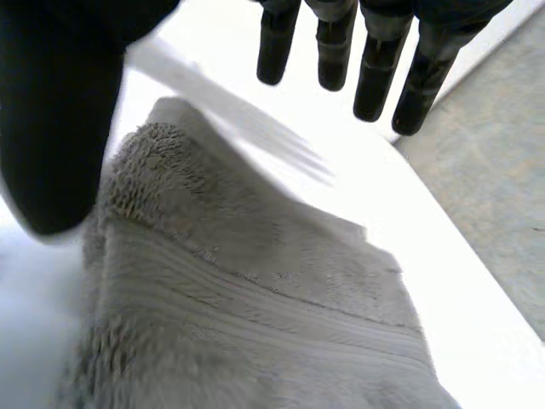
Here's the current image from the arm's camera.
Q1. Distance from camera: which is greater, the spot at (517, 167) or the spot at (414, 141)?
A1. The spot at (414, 141)

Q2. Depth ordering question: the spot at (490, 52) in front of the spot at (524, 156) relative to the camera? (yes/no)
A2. No

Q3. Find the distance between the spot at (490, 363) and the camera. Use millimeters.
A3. Roughly 332 mm

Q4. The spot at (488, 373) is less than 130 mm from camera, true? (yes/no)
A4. No

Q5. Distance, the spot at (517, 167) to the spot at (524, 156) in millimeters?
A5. Roughly 23 mm

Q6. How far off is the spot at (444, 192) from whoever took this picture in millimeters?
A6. Roughly 703 mm

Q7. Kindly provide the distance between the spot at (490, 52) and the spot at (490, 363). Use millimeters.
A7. Roughly 670 mm

